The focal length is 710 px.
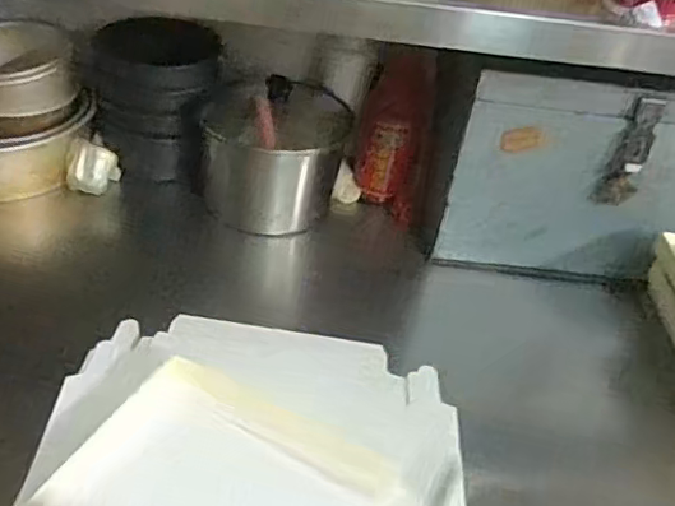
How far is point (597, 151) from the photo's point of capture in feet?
2.538

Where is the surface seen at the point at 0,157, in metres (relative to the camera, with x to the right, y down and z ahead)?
(-0.390, -0.111, 0.788)

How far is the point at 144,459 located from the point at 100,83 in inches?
21.94

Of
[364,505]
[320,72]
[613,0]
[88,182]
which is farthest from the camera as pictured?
[320,72]

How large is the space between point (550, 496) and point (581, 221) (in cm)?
40.9

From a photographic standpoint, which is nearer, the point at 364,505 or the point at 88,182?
the point at 364,505

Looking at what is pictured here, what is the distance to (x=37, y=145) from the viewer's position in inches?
31.98

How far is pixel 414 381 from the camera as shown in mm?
679

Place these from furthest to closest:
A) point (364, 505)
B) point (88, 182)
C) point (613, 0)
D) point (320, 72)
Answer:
point (320, 72)
point (88, 182)
point (613, 0)
point (364, 505)

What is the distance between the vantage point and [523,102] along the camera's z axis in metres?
0.743

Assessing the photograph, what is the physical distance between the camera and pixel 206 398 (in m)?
0.594

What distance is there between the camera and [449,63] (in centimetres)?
87.5

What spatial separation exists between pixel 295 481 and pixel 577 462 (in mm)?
551

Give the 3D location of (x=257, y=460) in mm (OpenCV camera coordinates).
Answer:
(-66, 165, 570)

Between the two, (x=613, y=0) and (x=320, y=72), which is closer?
(x=613, y=0)

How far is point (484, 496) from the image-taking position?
1.046 m

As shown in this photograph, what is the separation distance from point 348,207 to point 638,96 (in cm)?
36.9

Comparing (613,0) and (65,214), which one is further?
(65,214)

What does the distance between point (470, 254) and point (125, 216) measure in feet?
1.474

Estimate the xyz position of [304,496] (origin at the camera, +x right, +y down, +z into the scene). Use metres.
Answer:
(-0.028, 0.188, 0.558)

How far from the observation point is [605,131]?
76.2 cm

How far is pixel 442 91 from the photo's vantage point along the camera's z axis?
89.1 centimetres

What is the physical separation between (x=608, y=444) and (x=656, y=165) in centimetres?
37.9
